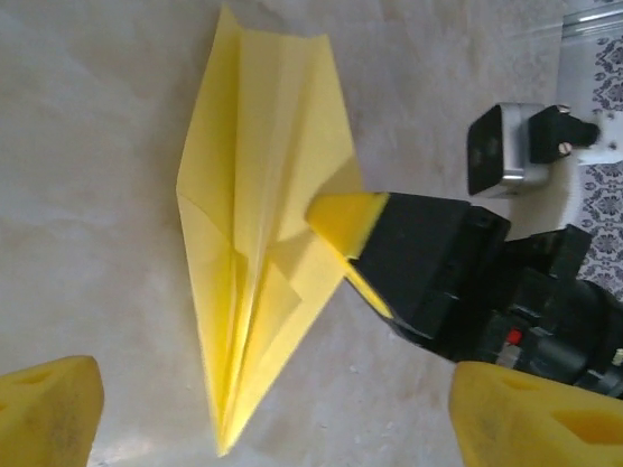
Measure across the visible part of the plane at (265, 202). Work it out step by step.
Physical span ≈ 20.4 cm
Opposite edges: (219, 454), (297, 37)
Span in the image = √((297 - 219)² + (454 - 37)²) = 424 px
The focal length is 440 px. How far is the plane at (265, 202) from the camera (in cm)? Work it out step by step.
Distance from the camera = focal length · physical span / span in the image = 440 · 20.4 / 424 = 21.2 cm
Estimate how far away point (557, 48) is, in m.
0.666
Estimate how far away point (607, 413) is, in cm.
7.0
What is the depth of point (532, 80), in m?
0.576
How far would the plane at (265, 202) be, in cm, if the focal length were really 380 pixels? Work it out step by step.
Distance from the camera = focal length · physical span / span in the image = 380 · 20.4 / 424 = 18.3 cm
